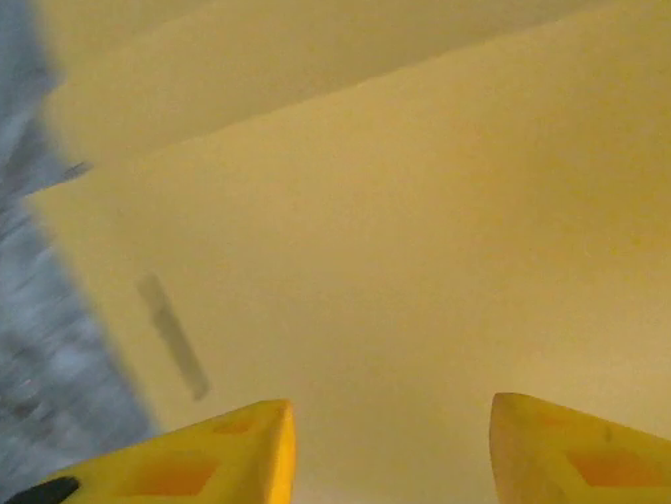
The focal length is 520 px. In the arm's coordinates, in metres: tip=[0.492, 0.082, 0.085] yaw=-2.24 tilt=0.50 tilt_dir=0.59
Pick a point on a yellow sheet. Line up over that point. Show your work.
Yellow sheet: pixel (426, 212)
Spot straight below the gripper: (492, 293)
Offset right in the picture ≈ -0.019 m
Offset up in the picture ≈ 0.022 m
Picture right, in the arm's axes = (cos(yaw), sin(yaw)) = (cos(-2.24), sin(-2.24)) = (-0.620, -0.784)
Picture up, in the arm's axes = (-sin(yaw), cos(yaw)) = (0.784, -0.620)
Move = offset right × picture right + offset up × picture up = -0.019 × (-0.620, -0.784) + 0.022 × (0.784, -0.620) = (0.029, 0.001) m
New position = tip + move = (0.492, 0.082) + (0.029, 0.001) = (0.521, 0.083) m
Distance to move = √(0.029² + 0.001²) = 0.029 m
Already lined up (within 0.02 m)? 0.029 ≥ 0.02, so no
